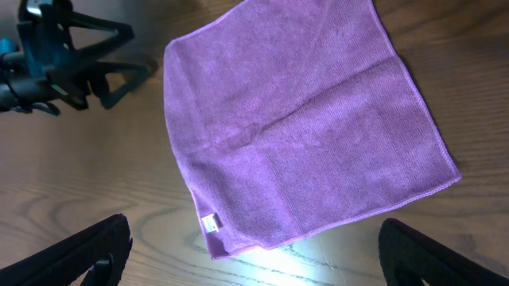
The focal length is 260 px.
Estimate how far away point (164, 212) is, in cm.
37.1
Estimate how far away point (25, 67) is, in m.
0.266
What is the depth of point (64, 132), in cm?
45.6
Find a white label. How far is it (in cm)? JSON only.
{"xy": [209, 219], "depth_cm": 33.8}
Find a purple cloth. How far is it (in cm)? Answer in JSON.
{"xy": [310, 150], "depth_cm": 28.8}
